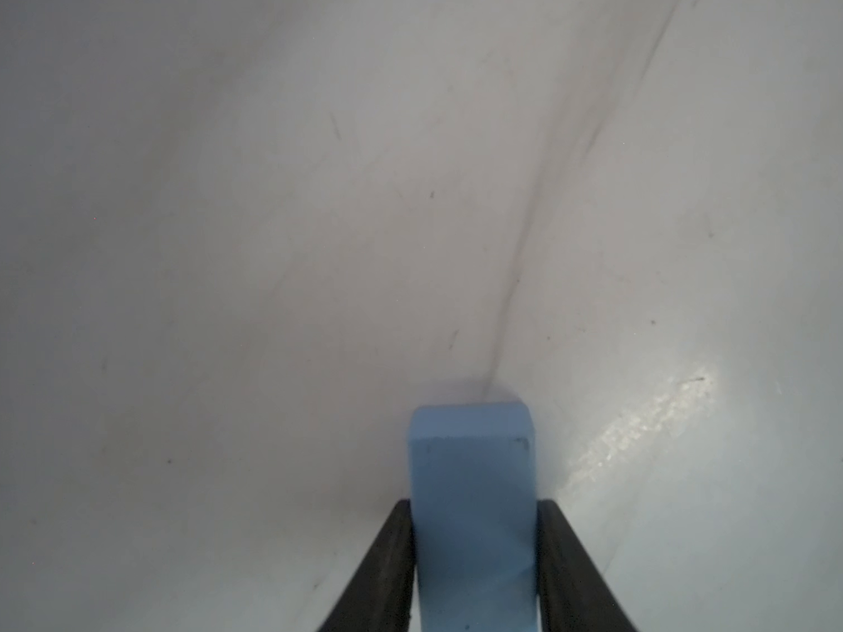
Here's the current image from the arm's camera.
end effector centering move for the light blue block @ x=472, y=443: Left 0 centimeters; up 3 centimeters.
